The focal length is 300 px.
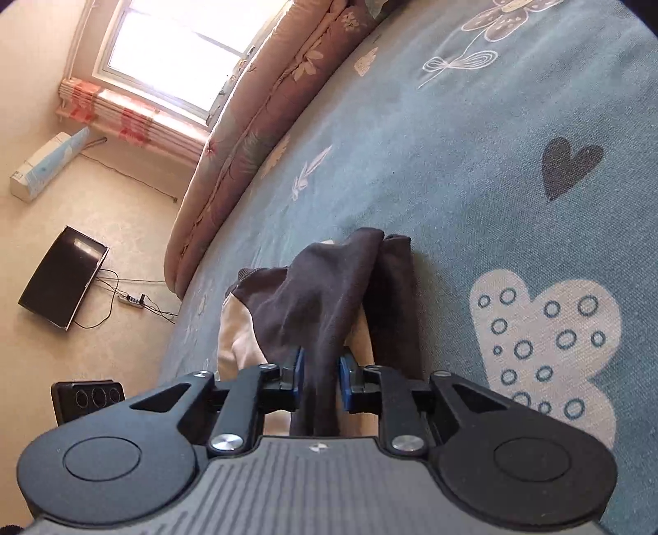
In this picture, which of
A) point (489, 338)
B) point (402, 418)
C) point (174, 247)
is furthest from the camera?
point (174, 247)

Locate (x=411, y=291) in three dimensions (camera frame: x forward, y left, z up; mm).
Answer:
(168, -53, -5)

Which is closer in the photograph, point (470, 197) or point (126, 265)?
point (470, 197)

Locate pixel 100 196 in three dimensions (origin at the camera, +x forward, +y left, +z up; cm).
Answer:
(209.5, 188.4, 74.6)

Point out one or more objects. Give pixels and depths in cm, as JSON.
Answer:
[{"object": "dark sleeve", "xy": [324, 296], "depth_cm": 17.8}, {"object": "black screen", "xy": [61, 275], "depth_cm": 155.0}, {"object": "rolled floral quilt", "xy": [255, 103], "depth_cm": 83.7}]

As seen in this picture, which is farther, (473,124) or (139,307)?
(139,307)

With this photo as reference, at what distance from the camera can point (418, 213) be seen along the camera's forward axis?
21.0cm

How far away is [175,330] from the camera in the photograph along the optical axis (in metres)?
1.315

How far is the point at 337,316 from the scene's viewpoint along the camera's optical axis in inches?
5.85

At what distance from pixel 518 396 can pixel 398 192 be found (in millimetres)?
185

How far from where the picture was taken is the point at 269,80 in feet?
2.552

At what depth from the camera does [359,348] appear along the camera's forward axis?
0.144 metres

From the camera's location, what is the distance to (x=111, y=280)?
6.188ft

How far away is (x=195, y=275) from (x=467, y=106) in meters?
1.337

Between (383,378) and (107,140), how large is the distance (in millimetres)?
3439

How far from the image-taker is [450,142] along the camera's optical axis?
202 millimetres

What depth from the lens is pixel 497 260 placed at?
0.139 metres

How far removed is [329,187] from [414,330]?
265 mm
